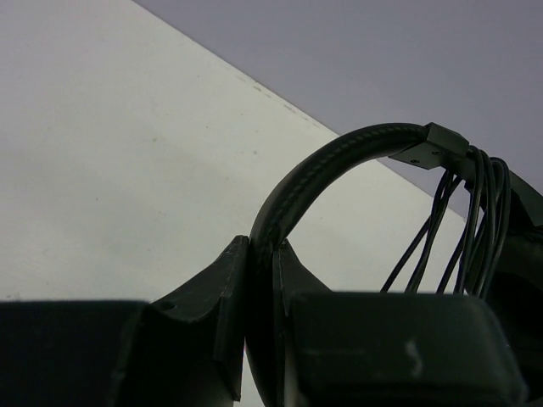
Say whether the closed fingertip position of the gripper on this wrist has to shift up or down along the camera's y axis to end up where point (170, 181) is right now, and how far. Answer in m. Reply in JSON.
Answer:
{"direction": "up", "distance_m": 0.059}

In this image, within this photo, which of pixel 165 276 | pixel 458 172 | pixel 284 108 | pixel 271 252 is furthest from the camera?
pixel 284 108

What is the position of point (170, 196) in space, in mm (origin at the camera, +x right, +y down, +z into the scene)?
(-161, -18, 515)

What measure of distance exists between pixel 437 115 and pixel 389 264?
0.304 metres

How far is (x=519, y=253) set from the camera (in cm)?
16.3

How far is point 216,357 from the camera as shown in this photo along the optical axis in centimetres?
6.6

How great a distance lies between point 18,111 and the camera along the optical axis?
1.498 ft

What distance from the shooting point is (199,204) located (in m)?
0.533

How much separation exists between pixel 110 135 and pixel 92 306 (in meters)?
0.538

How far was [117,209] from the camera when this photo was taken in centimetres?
47.3

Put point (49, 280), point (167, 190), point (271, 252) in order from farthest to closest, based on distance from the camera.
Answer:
point (167, 190) → point (49, 280) → point (271, 252)

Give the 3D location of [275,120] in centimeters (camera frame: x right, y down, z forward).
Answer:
(0.3, -17.6, 66.8)

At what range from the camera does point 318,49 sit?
1.906 feet

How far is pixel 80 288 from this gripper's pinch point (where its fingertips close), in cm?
37.3

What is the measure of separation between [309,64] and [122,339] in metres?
0.647

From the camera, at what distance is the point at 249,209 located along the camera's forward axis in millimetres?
571

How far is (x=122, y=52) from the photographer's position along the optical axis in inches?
22.19

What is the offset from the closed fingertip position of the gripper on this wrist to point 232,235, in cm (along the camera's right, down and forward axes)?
(-6.2, 2.8, 39.1)

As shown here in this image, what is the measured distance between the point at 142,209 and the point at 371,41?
1.482 ft

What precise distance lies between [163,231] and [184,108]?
228 millimetres

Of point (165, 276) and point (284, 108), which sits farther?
point (284, 108)

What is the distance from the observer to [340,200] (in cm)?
67.5

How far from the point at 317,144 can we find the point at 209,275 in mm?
630

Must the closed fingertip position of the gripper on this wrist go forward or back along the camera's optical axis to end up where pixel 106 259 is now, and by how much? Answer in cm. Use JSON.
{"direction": "forward", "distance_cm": 29.5}

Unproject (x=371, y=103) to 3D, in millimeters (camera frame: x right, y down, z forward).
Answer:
(189, -204, 642)

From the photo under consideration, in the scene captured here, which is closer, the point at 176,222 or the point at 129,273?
the point at 129,273
